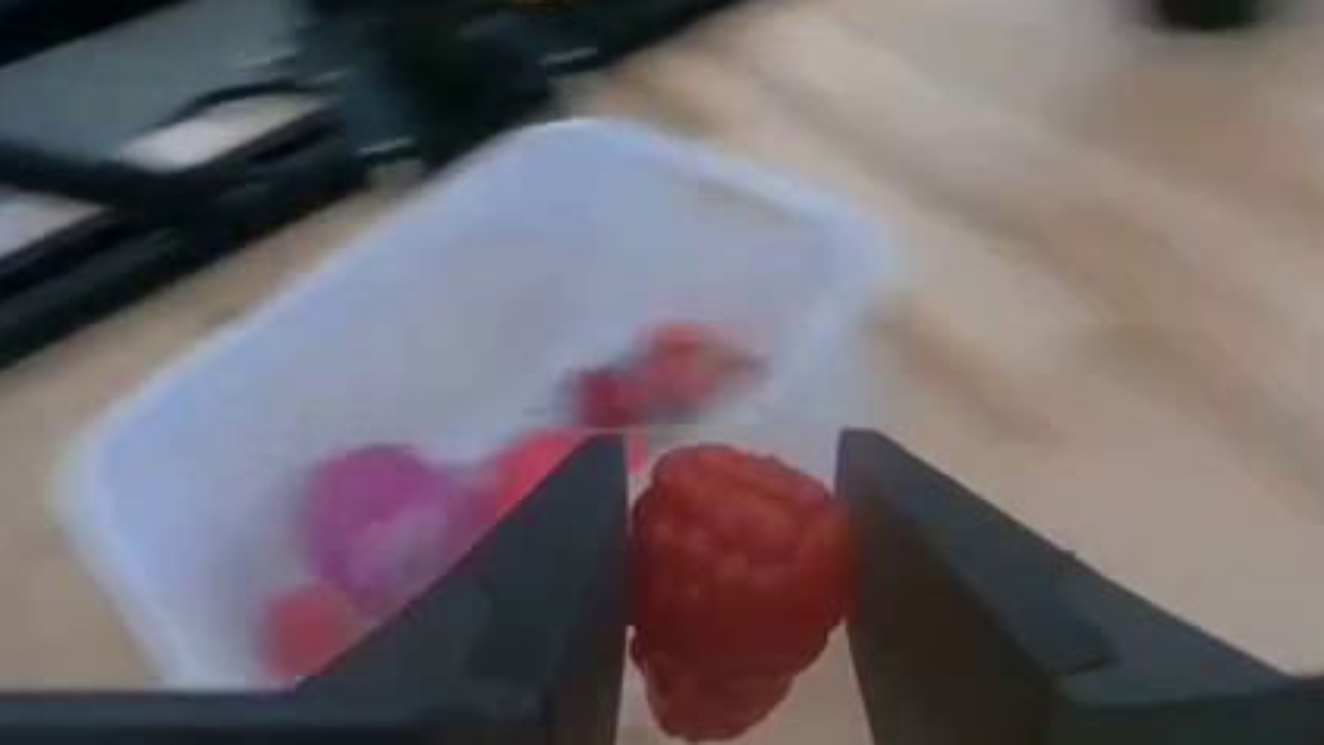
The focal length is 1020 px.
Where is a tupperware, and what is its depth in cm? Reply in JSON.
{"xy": [492, 400], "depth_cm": 36.9}
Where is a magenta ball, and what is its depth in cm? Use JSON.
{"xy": [388, 504], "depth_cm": 29.1}
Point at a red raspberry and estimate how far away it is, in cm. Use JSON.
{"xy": [737, 592], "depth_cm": 9.2}
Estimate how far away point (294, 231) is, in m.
0.509
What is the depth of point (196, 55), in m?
0.762
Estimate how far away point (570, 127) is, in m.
0.350
